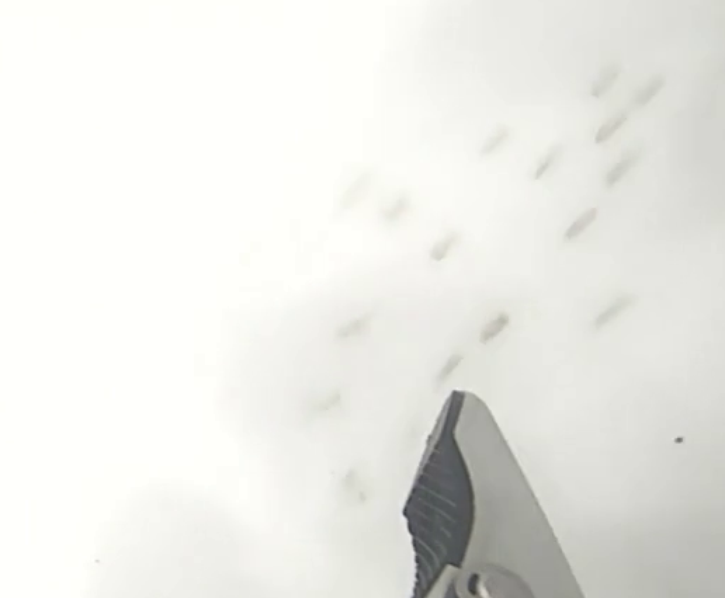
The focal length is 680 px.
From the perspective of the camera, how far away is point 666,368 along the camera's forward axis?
0.167 metres

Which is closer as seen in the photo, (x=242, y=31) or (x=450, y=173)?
(x=450, y=173)

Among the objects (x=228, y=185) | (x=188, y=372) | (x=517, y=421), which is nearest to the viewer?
(x=517, y=421)

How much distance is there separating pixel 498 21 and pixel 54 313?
15.7cm

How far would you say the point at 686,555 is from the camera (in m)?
0.153

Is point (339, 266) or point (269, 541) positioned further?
point (339, 266)

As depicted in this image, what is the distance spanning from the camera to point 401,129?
8.03 inches

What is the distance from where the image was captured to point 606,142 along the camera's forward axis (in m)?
0.188

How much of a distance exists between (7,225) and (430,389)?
16.7cm

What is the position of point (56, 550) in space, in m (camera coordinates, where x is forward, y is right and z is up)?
(0.183, -0.088, -0.076)

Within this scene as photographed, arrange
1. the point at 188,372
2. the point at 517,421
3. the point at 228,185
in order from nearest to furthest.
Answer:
the point at 517,421, the point at 188,372, the point at 228,185

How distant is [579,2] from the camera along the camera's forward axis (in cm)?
20.4

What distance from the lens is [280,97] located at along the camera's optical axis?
0.220 m

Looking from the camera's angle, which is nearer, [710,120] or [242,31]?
[710,120]

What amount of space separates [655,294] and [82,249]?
0.535ft

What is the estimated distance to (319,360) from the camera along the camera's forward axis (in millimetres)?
185

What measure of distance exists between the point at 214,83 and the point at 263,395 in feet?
0.363

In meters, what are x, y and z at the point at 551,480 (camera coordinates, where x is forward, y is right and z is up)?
(0.163, 0.040, -0.040)

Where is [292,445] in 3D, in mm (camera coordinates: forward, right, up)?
(178, -17, -38)

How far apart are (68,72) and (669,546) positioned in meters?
0.245

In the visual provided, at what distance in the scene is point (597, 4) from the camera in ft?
0.664

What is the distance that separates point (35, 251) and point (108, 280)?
0.125 feet

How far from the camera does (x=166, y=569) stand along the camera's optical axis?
173 millimetres
